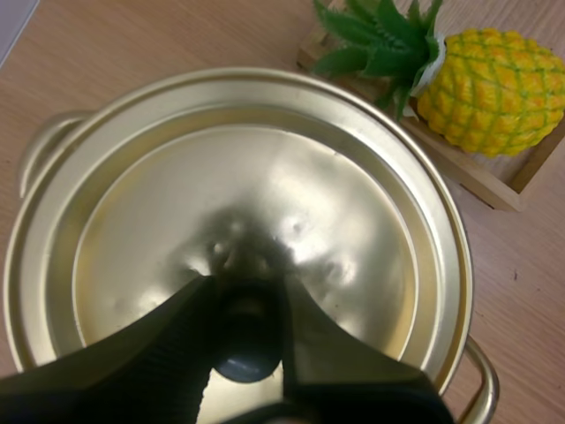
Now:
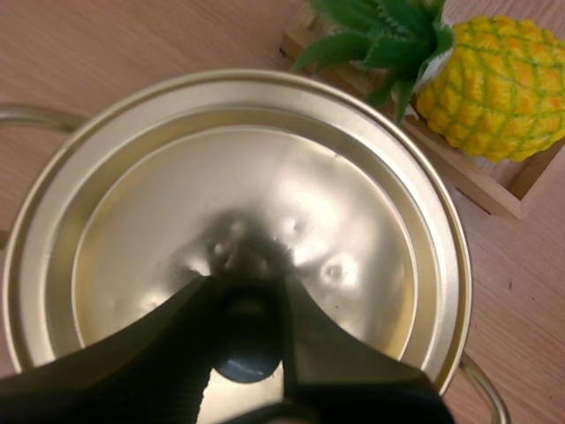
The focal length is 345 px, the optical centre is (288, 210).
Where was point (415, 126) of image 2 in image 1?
[416, 127]
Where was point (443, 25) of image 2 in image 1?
[435, 38]
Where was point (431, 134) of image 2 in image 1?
[432, 134]
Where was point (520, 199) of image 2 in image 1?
[518, 192]
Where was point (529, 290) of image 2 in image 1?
[534, 281]
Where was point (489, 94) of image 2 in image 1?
[477, 95]
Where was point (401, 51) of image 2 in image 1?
[398, 61]
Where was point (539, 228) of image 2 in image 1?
[543, 222]
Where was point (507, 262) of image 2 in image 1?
[511, 254]
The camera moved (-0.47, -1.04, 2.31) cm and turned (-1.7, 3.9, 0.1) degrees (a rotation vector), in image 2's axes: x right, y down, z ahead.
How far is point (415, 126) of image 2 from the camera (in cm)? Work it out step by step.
Same point in image 1: (416, 127)
Lens distortion: small
Without the rotation = (416, 127) rotated by (1.7, -3.9, -0.1) degrees = (391, 118)
Parallax in x = 391 - 415 = -24 px
Pixels from centre = 391 - 288 = 103 px
Depth = (focal length * move right - pixels from centre * move ahead) / parallax = (345 * (-0.47) - 103 * 2.31) / (-24) = (-162.15 - 237.93) / (-24) = -400.08 / (-24) = 16.7 cm
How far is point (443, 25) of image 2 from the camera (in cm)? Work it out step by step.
Same point in image 1: (435, 38)
Lens distortion: small
Without the rotation = (435, 38) rotated by (1.7, -3.9, -0.1) degrees = (410, 30)
Parallax in x = 410 - 443 = -33 px
Pixels from centre = 410 - 288 = 122 px
Depth = (focal length * move right - pixels from centre * move ahead) / parallax = (345 * (-0.47) - 122 * 2.31) / (-33) = (-162.15 - 281.82) / (-33) = -443.97 / (-33) = 13.5 cm
